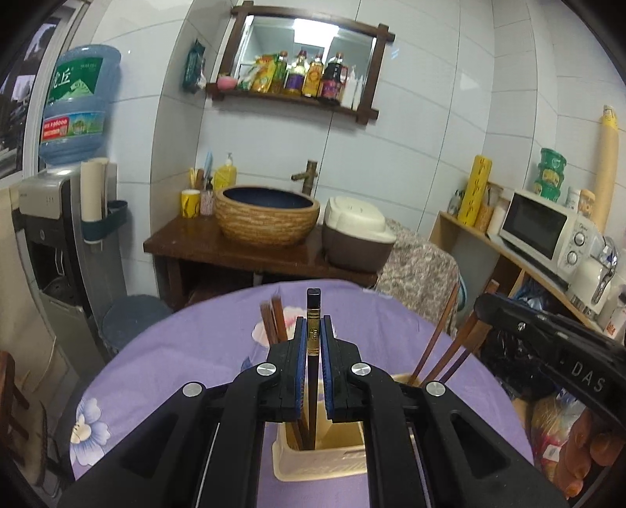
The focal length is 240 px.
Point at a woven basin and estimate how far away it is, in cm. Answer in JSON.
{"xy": [268, 213], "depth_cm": 68.0}
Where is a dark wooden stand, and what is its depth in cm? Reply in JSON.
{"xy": [234, 250], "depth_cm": 72.1}
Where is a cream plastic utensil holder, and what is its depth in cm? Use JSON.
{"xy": [319, 459], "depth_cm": 14.9}
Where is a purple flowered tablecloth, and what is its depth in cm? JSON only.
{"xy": [164, 360], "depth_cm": 31.2}
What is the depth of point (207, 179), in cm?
92.4
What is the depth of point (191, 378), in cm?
30.0
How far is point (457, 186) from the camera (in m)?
1.125
